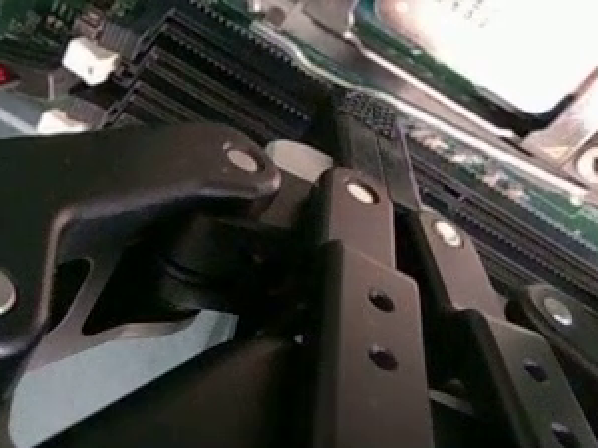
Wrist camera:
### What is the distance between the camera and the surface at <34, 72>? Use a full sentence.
The surface at <34, 72> has a depth from the camera of 15.1 cm.

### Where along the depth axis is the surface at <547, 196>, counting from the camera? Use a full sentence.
The depth of the surface at <547, 196> is 16.5 cm.

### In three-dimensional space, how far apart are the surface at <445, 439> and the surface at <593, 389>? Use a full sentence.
The distance separating the surface at <445, 439> and the surface at <593, 389> is roughly 3.2 cm.

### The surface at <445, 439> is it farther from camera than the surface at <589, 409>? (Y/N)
N

